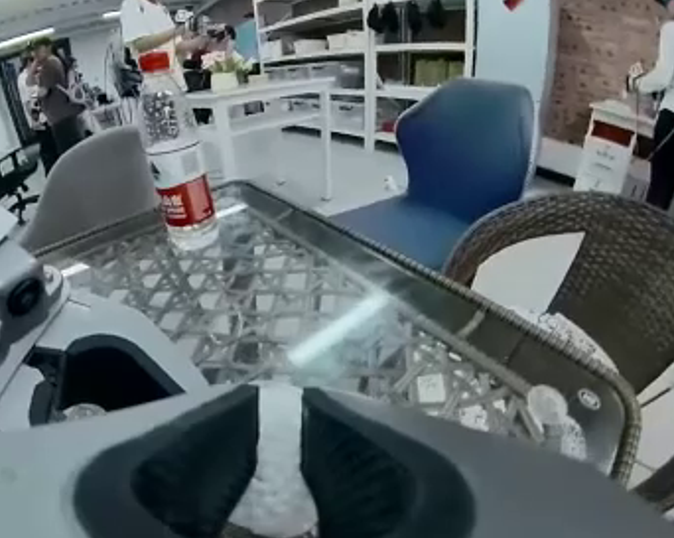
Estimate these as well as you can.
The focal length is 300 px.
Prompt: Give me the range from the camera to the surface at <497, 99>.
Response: 27.1 inches

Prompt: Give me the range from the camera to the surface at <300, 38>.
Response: 126.2 inches

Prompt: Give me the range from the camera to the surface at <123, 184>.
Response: 18.9 inches

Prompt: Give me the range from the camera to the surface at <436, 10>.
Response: 71.5 inches

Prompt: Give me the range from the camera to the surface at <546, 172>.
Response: 98.2 inches

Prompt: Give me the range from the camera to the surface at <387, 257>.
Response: 13.4 inches

